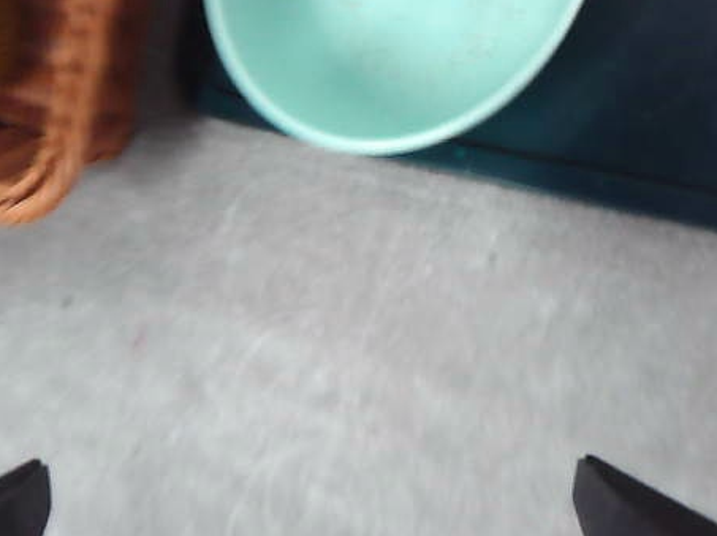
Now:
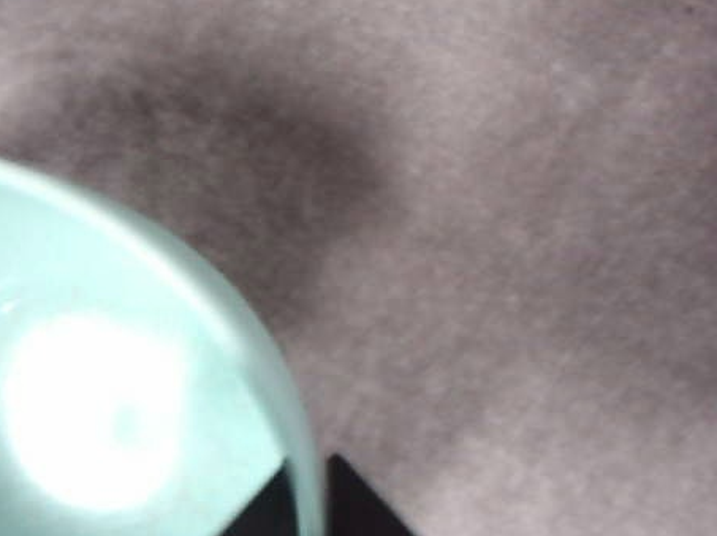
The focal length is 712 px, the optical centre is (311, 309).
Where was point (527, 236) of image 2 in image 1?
[539, 383]
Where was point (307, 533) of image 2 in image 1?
moved
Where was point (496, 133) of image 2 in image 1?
[510, 331]
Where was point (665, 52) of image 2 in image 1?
[590, 280]
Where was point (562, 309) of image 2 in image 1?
[567, 421]
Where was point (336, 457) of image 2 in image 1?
on the gripper
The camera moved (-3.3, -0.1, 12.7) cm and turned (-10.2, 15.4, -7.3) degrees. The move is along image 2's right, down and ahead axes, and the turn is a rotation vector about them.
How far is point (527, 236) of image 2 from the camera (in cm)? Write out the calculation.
Match in image 1: (539, 383)
Lens distortion: small
With the camera's turn undone = (539, 383) rotated by (10.2, -15.4, 7.3) degrees = (337, 270)
Disparity in x = 337 − 527 = -190 px
Pixels from centre = 337 − 311 = 26 px
Depth = (focal length × move right − pixels from centre × move ahead) / disparity = (712 × (-3.3) − 26 × 12.7) / (-190) = (-2349.6 − 330.2) / (-190) = -2679.8 / (-190) = 14.1 cm
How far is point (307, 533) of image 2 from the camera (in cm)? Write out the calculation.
Match in image 1: it moved, so can't triangulate
Depth ≈ 9.9 cm
